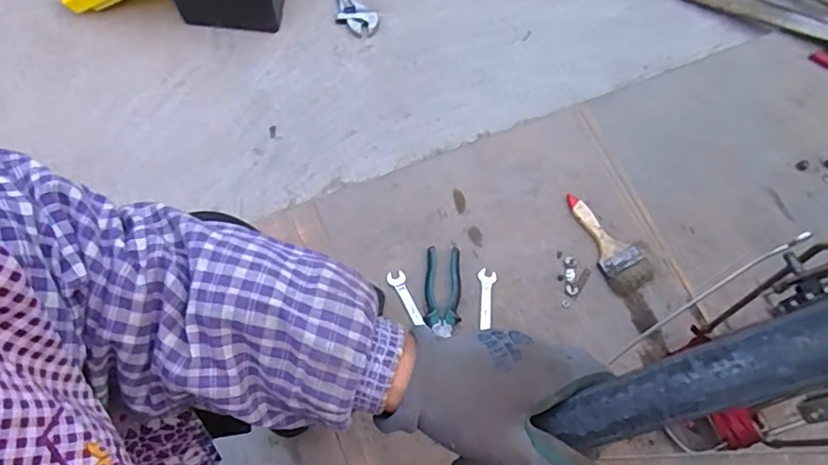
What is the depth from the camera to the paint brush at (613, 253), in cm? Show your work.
Edge pixels: (569, 193), (628, 295)
True size parallel to the image plane ~ 19.2 cm
Size in the image = sqrt((628 - 569)**2 + (295 - 193)**2) = 118 px
Focal length ~ 560 px
Depth = focal length * true size / size in the image = 560 * 19.2 / 118 = 91.1 cm
